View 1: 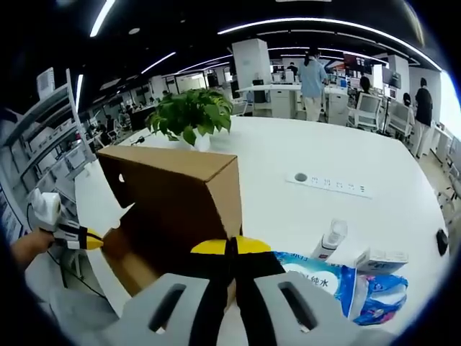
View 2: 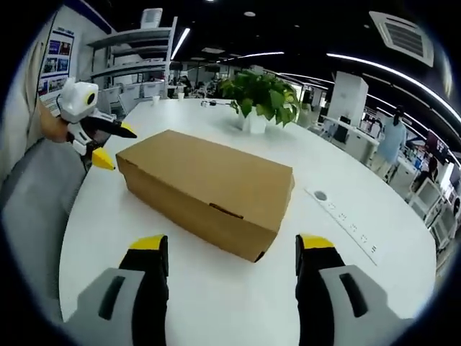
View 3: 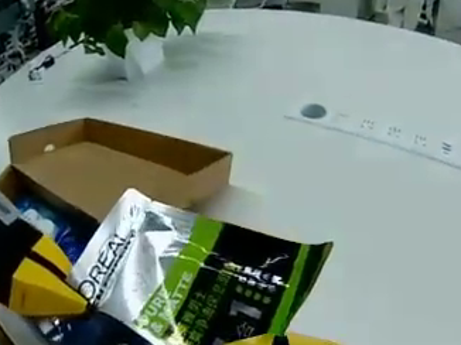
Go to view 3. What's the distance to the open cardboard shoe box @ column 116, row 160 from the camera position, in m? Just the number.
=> 0.399
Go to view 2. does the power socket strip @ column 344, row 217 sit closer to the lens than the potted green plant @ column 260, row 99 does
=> yes
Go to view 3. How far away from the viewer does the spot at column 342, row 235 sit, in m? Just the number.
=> 0.287
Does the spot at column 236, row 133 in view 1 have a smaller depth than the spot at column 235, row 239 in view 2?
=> no
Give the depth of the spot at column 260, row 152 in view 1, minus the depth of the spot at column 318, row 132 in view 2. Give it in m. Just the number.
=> -2.870
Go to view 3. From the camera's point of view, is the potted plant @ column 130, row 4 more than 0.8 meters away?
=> no
